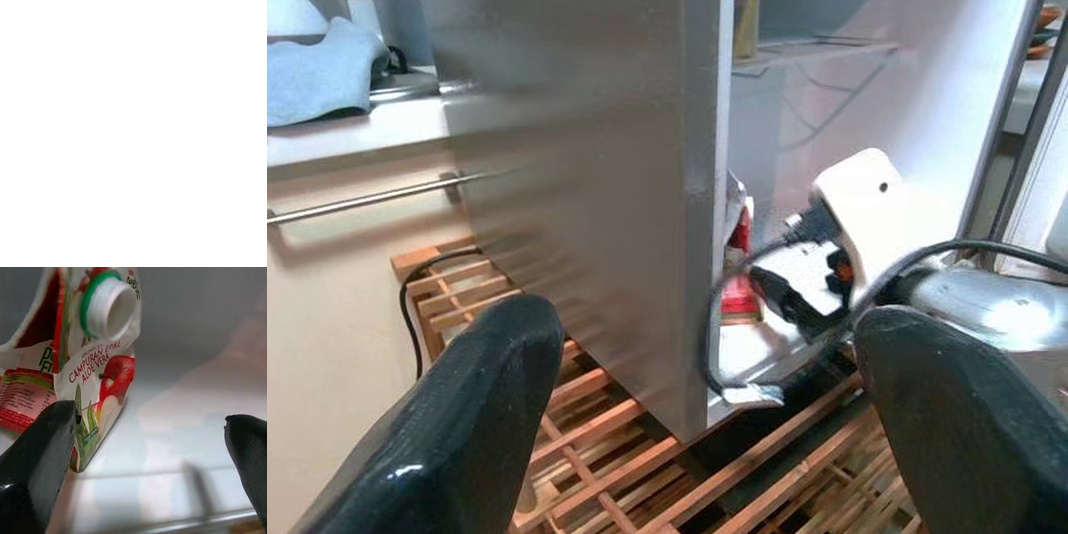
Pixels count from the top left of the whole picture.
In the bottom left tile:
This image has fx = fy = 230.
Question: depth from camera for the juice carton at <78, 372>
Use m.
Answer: 0.103 m.

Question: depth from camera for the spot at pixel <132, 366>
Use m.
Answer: 0.159 m.

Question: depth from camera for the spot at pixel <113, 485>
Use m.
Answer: 0.140 m.

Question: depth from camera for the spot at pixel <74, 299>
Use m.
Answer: 0.079 m.

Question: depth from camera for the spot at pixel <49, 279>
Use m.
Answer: 0.072 m.

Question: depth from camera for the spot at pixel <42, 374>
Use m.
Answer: 0.108 m.

